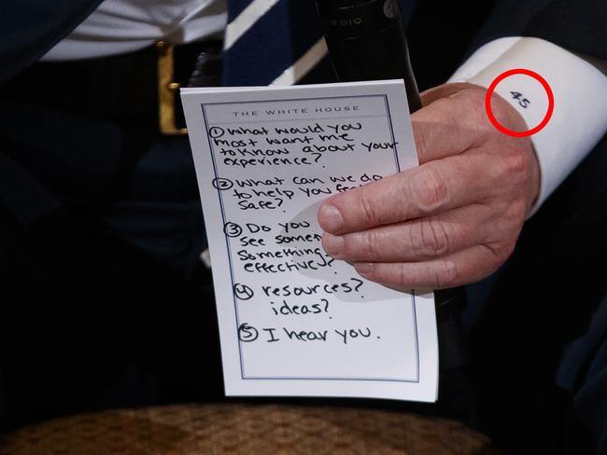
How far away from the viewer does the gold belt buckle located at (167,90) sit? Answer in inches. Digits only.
28.2
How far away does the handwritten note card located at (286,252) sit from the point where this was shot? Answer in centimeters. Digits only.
55.8
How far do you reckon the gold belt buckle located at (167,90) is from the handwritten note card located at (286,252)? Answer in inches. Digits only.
7.7
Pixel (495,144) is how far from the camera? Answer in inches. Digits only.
22.5
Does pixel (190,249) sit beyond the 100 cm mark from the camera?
nope
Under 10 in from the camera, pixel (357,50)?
nope
